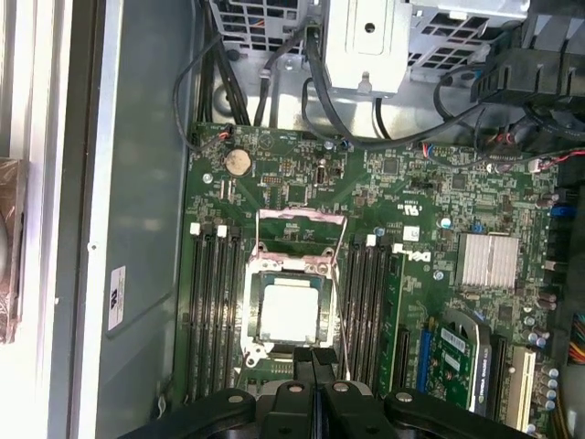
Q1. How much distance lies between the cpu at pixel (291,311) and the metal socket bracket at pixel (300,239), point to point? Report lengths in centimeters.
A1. I'd say 5.9 cm.

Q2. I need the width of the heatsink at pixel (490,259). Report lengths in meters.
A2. About 0.049 m across.

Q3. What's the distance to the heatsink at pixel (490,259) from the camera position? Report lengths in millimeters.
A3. Roughly 295 mm from the viewpoint.

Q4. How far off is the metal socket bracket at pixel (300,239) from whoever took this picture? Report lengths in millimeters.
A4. That's 299 mm.

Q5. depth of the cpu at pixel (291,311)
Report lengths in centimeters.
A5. 29.2 cm from the camera.

